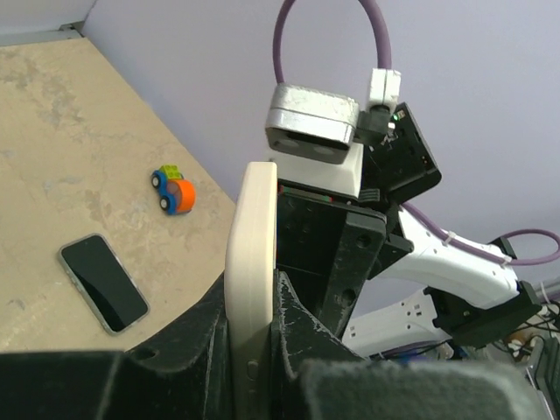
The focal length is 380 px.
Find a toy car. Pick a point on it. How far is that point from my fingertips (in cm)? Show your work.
Where the fingertips would meet: at (255, 275), depth ≈ 14.8 cm
Toy car: at (175, 188), depth ≈ 70.4 cm
Ahead = object depth - fingertip depth = 70.4 - 14.8 = 55.6 cm
Right of the fingertips ≈ -17.9 cm
Down from the fingertips ≈ -7.1 cm
Distance = sqrt(ahead^2 + right^2 + down^2) = sqrt(55.6^2 + (-17.9)^2 + (-7.1)^2) = 58.8 cm
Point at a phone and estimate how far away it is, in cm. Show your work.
Location: (101, 277)
Edges: (76, 241), (132, 324)
Apparent size = sqrt((132 - 76)^2 + (324 - 241)^2) = 100 px
Physical size ≈ 14.8 cm
Distance = focal length * physical size / apparent size = 380 * 14.8 / 100 = 56.2 cm
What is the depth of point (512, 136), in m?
0.65
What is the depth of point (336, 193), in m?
0.22
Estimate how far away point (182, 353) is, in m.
0.07
